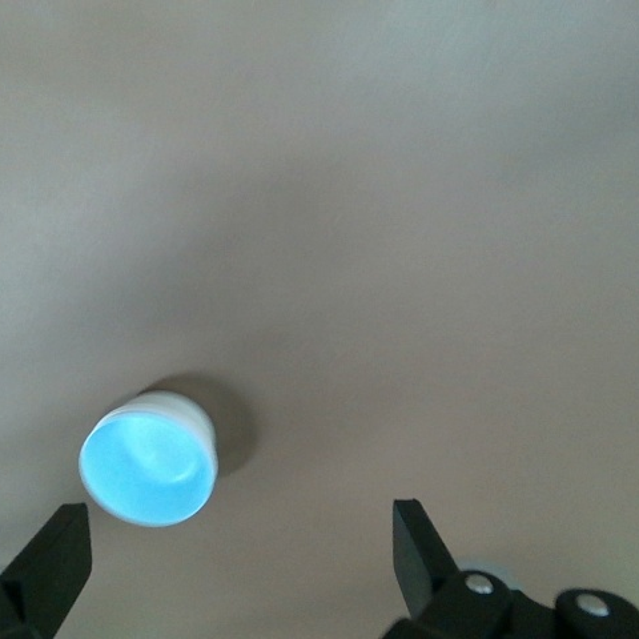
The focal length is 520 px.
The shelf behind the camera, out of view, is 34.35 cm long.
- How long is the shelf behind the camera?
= 34.35 cm
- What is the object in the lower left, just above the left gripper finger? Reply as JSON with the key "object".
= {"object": "white cup-like container with a light blue inside"}
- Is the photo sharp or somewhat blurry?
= The photo is somewhat soft and blurry, especially across the plain surface.
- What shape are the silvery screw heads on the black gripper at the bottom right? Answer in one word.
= Round
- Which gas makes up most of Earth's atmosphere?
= Nitrogen
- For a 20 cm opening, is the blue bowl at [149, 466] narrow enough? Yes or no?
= Yes.
